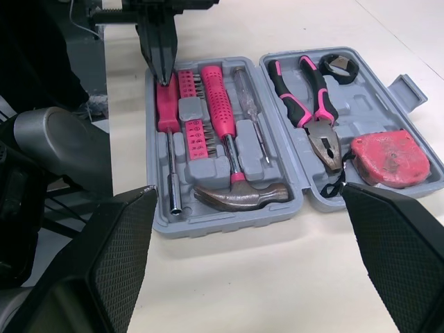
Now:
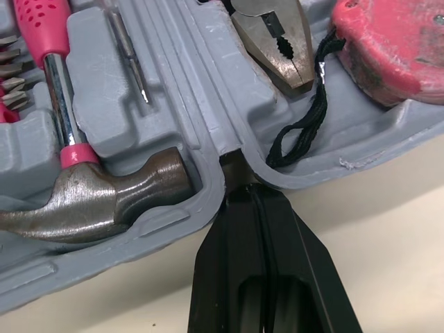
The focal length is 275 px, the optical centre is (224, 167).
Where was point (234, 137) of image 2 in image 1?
[307, 183]
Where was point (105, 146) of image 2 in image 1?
[251, 176]
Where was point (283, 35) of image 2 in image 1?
[329, 148]
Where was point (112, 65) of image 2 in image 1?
[256, 145]
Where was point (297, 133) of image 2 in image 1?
[332, 188]
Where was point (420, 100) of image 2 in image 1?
[383, 184]
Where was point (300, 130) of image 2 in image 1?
[333, 187]
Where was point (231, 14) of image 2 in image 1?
[308, 135]
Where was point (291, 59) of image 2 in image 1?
[332, 158]
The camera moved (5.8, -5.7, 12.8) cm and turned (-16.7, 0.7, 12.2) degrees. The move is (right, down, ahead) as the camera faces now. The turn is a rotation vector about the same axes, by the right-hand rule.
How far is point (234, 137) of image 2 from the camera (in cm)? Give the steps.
In image 1: (307, 183)
Lens distortion: small
Corrected for the turn = (307, 183) rotated by (16.7, -0.7, -12.2) degrees = (299, 84)
Disparity in x = 299 - 234 = 65 px
Pixels from centre = 299 - 224 = 75 px
Depth = (focal length × move right - pixels from centre × move ahead) / disparity = (275 × 5.8 - 75 × 12.8) / 65 = (1595 - 960) / 65 = 635 / 65 = 9.8 cm
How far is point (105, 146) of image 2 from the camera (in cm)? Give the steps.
In image 1: (251, 176)
Lens distortion: small
Corrected for the turn = (251, 176) rotated by (16.7, -0.7, -12.2) degrees = (241, 89)
Disparity in x = 241 - 105 = 136 px
Pixels from centre = 241 - 224 = 17 px
Depth = (focal length × move right - pixels from centre × move ahead) / disparity = (275 × 5.8 - 17 × 12.8) / 136 = (1595 - 217.6) / 136 = 1377.4 / 136 = 10.1 cm
